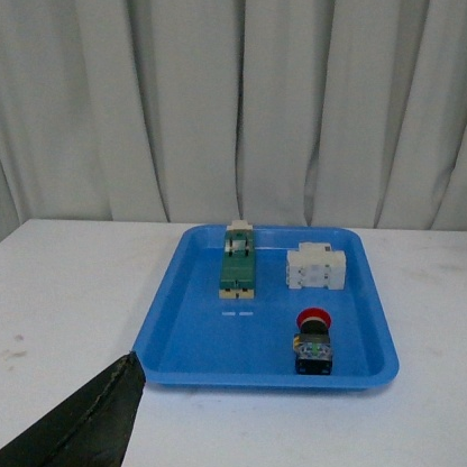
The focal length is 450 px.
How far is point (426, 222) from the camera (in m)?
0.75
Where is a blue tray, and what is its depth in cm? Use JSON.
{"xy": [200, 339], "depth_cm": 50.5}
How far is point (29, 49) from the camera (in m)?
0.60
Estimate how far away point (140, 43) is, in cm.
59.9
